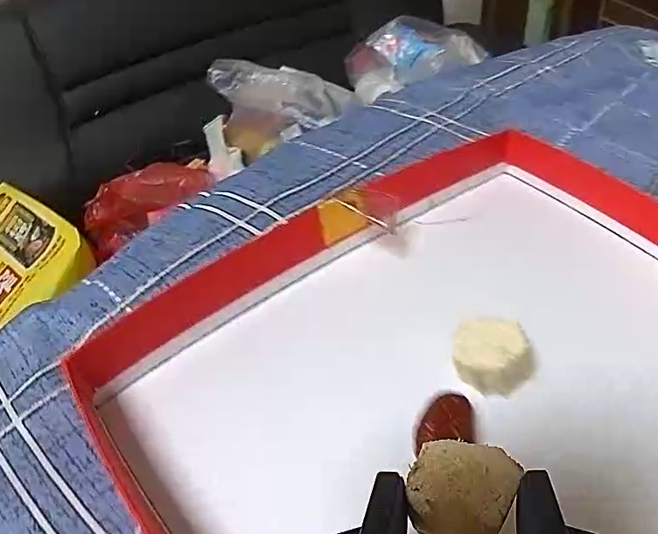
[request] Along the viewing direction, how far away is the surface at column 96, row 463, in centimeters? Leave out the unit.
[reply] 17.7
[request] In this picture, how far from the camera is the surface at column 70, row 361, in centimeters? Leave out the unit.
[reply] 18.1
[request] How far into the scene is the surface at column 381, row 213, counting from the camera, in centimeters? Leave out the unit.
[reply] 25.3
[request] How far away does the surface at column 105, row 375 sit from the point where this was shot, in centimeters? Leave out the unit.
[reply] 19.5
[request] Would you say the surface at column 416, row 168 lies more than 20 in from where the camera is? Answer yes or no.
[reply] No
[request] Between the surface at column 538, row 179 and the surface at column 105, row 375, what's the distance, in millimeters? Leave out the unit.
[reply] 242
